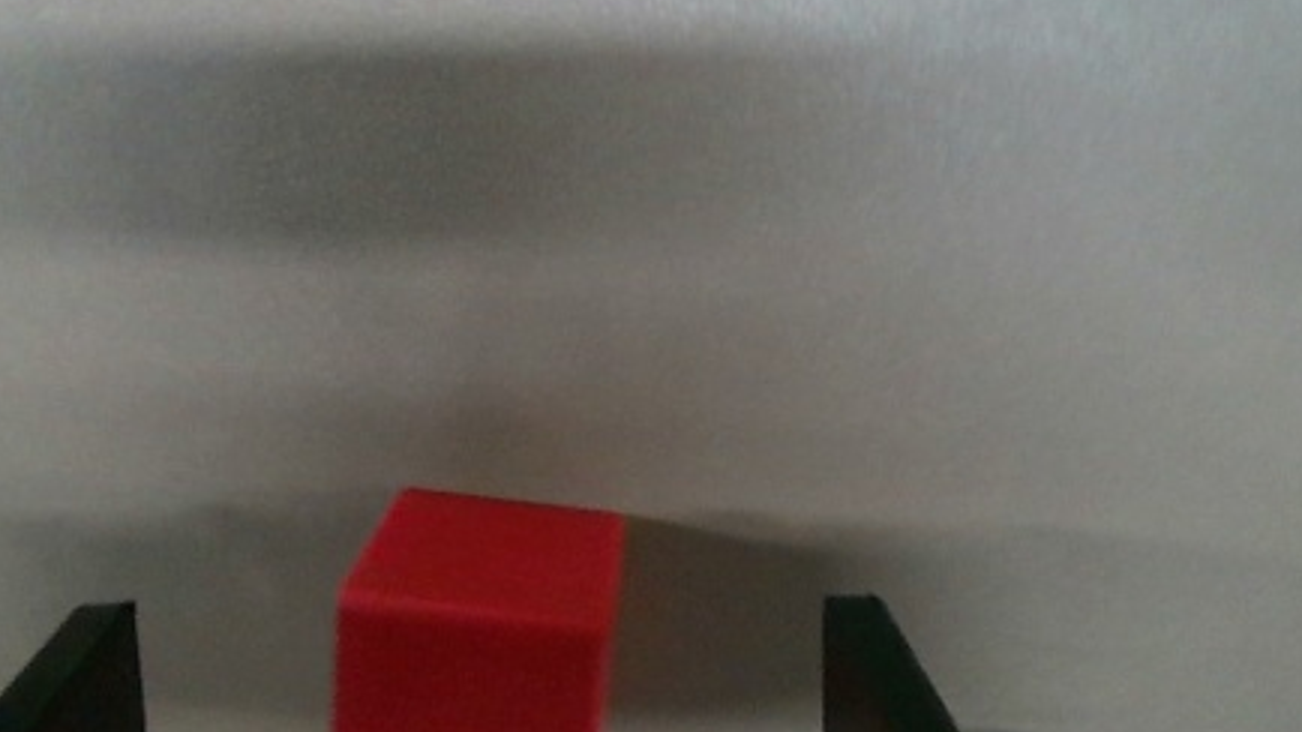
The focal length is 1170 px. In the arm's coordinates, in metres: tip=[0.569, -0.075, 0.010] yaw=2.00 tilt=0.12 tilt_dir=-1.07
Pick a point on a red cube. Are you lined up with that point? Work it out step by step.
Red cube: pixel (481, 715)
Spot straight below the gripper: (483, 619)
Gap right in the picture ≈ 0.003 m
Gap up in the picture ≈ 0.000 m
Picture right, in the arm's axes = (cos(yaw), sin(yaw)) = (cos(2.00), sin(2.00)) = (-0.416, 0.909)
Picture up, in the arm's axes = (-sin(yaw), cos(yaw)) = (-0.909, -0.416)
Move = gap right × picture right + gap up × picture up = 0.003 × (-0.416, 0.909) + 0.000 × (-0.909, -0.416) = (-0.001, 0.003) m
New position = tip + move = (0.569, -0.075) + (-0.001, 0.003) = (0.568, -0.072) m
Distance to move = √((-0.001)² + 0.003²) = 0.003 m
Lined up (within 0.02 m)? 0.003 < 0.02, so yes
